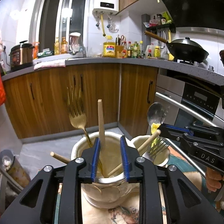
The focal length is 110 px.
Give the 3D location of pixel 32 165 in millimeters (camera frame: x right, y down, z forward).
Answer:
(-732, 490, 674)

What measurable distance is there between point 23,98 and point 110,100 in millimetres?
863

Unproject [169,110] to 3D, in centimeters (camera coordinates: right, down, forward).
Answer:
(31.6, -1.1, 52.2)

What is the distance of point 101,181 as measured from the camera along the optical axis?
3.63 inches

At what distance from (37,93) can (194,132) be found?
3.328ft

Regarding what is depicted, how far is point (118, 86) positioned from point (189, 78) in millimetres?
715

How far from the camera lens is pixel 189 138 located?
0.367 feet

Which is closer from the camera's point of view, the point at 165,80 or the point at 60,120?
the point at 165,80

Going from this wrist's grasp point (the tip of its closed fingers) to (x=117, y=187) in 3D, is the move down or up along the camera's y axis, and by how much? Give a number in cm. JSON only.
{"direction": "down", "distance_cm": 5.7}

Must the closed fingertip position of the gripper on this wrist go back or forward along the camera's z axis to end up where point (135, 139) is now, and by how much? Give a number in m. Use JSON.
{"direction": "forward", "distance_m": 0.066}

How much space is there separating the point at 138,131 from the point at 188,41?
31.64 inches

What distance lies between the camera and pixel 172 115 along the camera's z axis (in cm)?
51.1

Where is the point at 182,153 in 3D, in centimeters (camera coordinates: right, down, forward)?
(35.0, 20.4, 41.1)

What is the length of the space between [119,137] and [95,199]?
112mm

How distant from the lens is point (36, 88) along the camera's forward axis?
28.50 inches

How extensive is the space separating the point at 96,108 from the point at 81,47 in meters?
0.89

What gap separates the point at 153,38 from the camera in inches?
42.47

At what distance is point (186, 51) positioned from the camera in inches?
19.51

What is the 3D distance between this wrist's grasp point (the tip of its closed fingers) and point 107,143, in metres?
0.03

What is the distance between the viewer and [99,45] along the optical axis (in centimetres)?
123.4

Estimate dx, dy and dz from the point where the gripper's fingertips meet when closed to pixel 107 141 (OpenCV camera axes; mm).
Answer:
(-4, 7, 28)

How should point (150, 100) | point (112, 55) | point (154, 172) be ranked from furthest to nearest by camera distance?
point (112, 55), point (150, 100), point (154, 172)

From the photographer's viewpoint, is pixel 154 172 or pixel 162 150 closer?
pixel 154 172

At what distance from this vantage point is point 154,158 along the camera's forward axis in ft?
0.59

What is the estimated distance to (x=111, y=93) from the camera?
41.27 inches

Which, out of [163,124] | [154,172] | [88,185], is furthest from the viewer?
[163,124]
